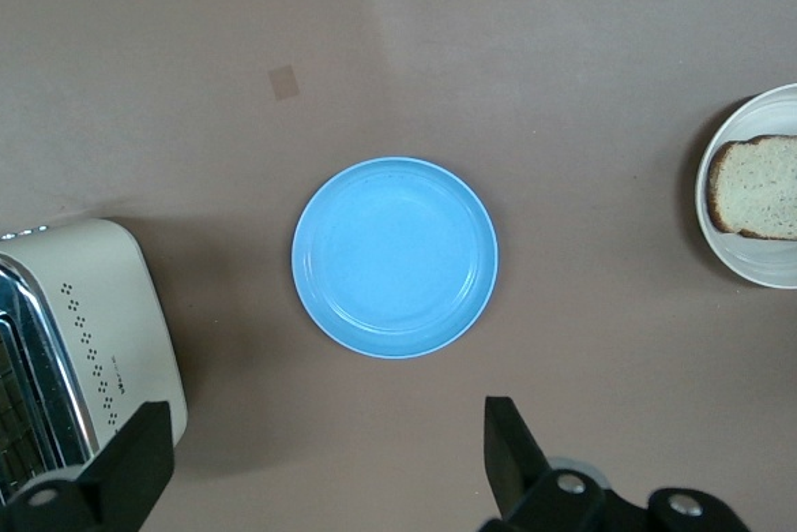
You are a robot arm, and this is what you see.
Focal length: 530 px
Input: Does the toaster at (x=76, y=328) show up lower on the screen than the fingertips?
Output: No.
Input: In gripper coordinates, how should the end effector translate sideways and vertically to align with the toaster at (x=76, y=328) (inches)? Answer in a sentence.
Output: You'd move 7.9 in to the left and 1.7 in down.
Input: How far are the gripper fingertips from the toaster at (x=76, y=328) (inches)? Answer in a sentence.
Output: That's about 11.7 in.
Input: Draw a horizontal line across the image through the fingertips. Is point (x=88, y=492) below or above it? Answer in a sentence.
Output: In the image, point (x=88, y=492) is below the fingertips.
